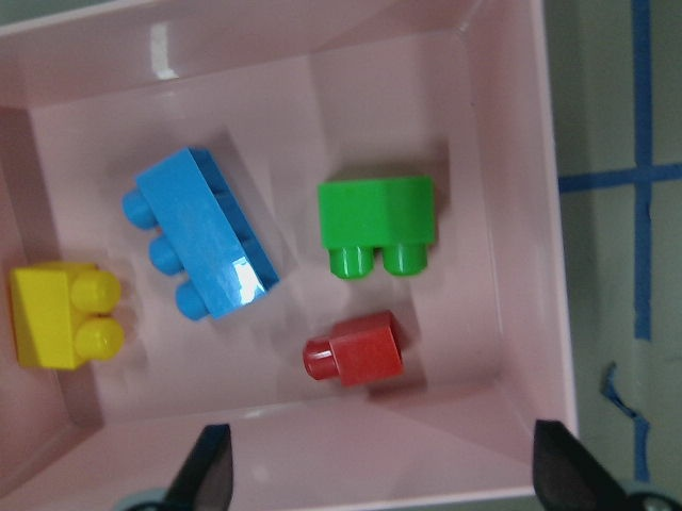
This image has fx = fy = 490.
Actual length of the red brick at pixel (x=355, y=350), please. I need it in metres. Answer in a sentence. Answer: The real-world length of the red brick at pixel (x=355, y=350) comes to approximately 0.060 m.
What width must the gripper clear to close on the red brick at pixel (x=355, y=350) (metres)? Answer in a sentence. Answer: The red brick at pixel (x=355, y=350) has a width of 0.041 m.
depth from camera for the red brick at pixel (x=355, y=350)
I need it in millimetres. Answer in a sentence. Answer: Along the camera's viewing axis, the red brick at pixel (x=355, y=350) is 293 mm out.
